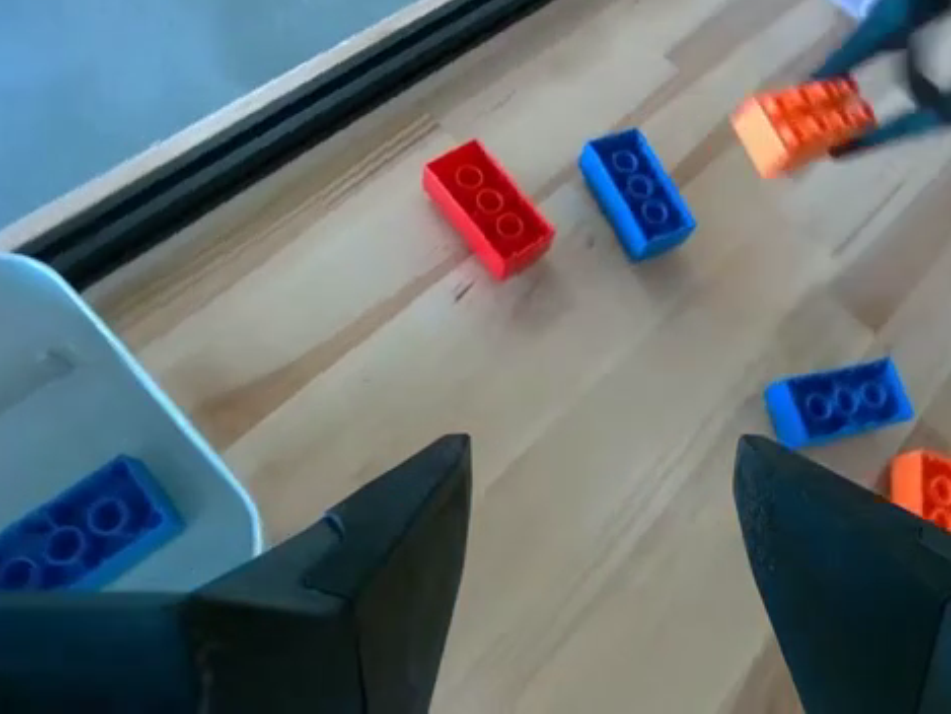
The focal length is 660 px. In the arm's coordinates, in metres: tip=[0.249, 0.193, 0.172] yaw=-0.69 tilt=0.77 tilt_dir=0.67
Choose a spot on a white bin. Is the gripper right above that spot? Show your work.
White bin: pixel (23, 370)
Where the gripper would land: (490, 567)
Offset right in the picture: about -0.187 m
Offset up in the picture: about 0.066 m
Picture right, in the arm's axes = (cos(yaw), sin(yaw)) = (cos(-0.69), sin(-0.69)) = (0.771, -0.637)
Picture up, in the arm's axes = (-sin(yaw), cos(yaw)) = (0.637, 0.771)
Move = offset right * picture right + offset up * picture up = -0.187 * (0.771, -0.637) + 0.066 * (0.637, 0.771) = (-0.102, 0.170) m
Goal = tip + move = (0.249, 0.193) + (-0.102, 0.170) = (0.147, 0.363) m
Distance to move = sqrt((-0.102)^2 + 0.170^2) = 0.198 m
Lined up (within 0.02 m)? 0.198 >= 0.02, so no
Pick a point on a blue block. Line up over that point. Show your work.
Blue block: pixel (65, 530)
Where the gripper would land: (490, 567)
Offset right in the picture: about -0.154 m
Offset up in the picture: about 0.006 m
Picture right, in the arm's axes = (cos(yaw), sin(yaw)) = (cos(-0.69), sin(-0.69)) = (0.771, -0.637)
Picture up, in the arm's axes = (-sin(yaw), cos(yaw)) = (0.637, 0.771)
Move = offset right * picture right + offset up * picture up = -0.154 * (0.771, -0.637) + 0.006 * (0.637, 0.771) = (-0.115, 0.103) m
Goal = tip + move = (0.249, 0.193) + (-0.115, 0.103) = (0.134, 0.296) m
Distance to move = sqrt((-0.115)^2 + 0.103^2) = 0.154 m
Lined up before moving (within 0.02 m)? 0.154 >= 0.02, so no
